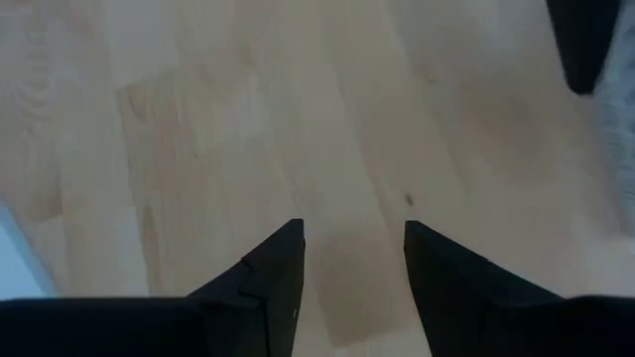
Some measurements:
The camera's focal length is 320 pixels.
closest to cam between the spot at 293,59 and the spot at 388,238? The spot at 388,238.
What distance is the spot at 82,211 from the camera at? Approximately 18.3 cm.
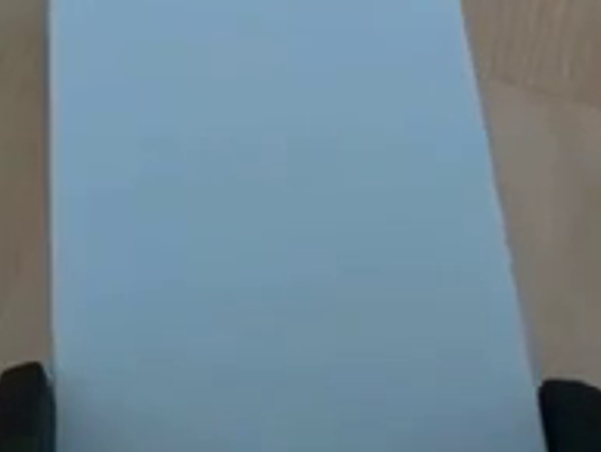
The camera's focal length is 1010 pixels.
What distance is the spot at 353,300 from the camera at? Approximately 10.9 cm.
